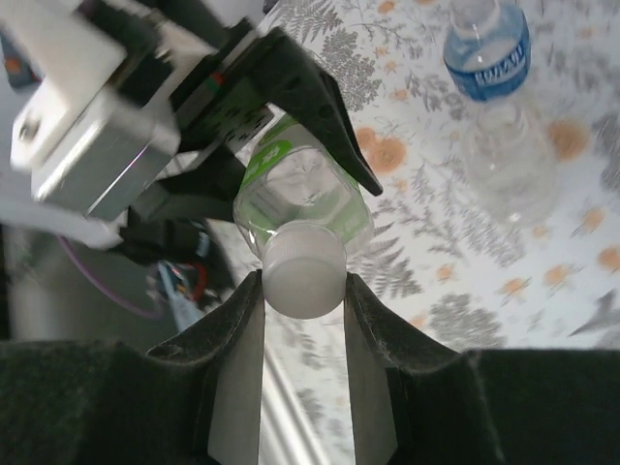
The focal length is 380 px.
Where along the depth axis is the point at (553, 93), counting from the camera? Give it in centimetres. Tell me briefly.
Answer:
36.6 centimetres or so.
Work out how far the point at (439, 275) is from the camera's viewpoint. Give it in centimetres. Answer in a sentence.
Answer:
It's 38.4 centimetres away.
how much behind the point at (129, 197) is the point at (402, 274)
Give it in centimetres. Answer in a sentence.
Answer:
The point at (402, 274) is farther by 28.4 centimetres.
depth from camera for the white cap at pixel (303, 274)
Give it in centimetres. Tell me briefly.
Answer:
About 13.6 centimetres from the camera.
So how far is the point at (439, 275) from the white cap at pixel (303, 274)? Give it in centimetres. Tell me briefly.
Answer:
Somewhere around 28.2 centimetres.
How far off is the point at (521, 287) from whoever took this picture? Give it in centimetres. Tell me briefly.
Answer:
34.3 centimetres or so.
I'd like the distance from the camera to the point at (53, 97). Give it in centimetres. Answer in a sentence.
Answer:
The camera is 10.6 centimetres from the point at (53, 97).
